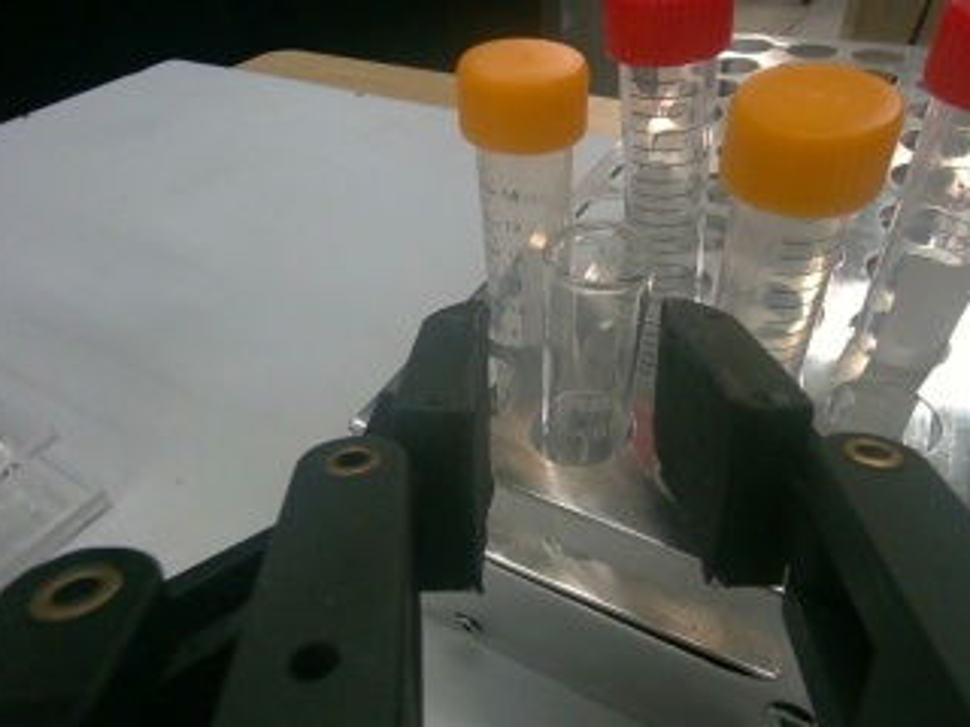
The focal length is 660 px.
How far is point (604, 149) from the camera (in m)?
0.36
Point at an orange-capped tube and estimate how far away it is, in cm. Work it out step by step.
Location: (813, 113)
Opposite edges: (730, 312), (841, 67)
Span in pixels = √((841 - 730)² + (312 - 67)²) = 269 px
Actual span ≈ 3.4 cm
Distance = focal length · actual span / span in pixels = 660 · 3.4 / 269 = 8.3 cm
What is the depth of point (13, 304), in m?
0.29
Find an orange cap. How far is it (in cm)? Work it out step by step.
Location: (519, 74)
Opposite edges: (459, 96), (586, 96)
Span in pixels = 586 - 459 = 127 px
Actual span ≈ 2.0 cm
Distance = focal length · actual span / span in pixels = 660 · 2.0 / 127 = 10.4 cm
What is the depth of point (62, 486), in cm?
20.6
